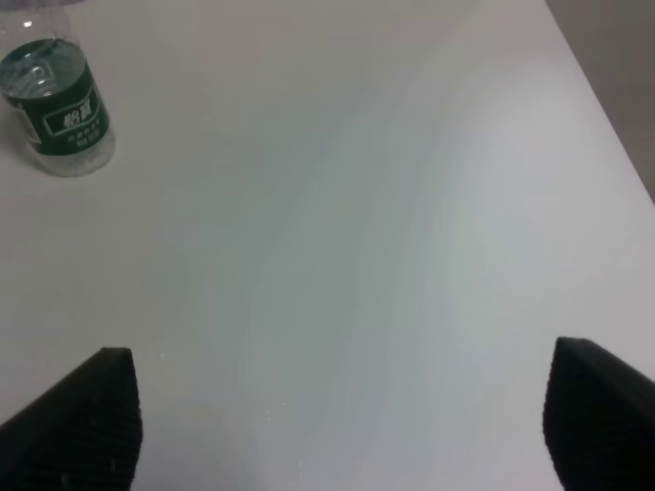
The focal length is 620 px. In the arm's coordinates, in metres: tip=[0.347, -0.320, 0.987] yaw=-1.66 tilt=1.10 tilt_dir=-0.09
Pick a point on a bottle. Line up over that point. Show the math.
Bottle: at (56, 114)
Spot straight below the gripper: below the image
Gap right in the image ≈ -0.161 m
Gap up in the image ≈ 0.257 m
Image right, in the arm's axes = (cos(yaw), sin(yaw)) = (cos(-1.66), sin(-1.66)) = (-0.089, -0.996)
Image up, in the arm's axes = (-sin(yaw), cos(yaw)) = (0.996, -0.089)
Move = gap right × image right + gap up × image up = -0.161 × (-0.089, -0.996) + 0.257 × (0.996, -0.089) = (0.270, 0.137) m
Target = tip + move = (0.347, -0.320) + (0.270, 0.137) = (0.617, -0.183) m
Distance to move = √(0.270² + 0.137²) = 0.303 m
Lined up to begin with (within 0.02 m)? 0.303 ≥ 0.02, so no
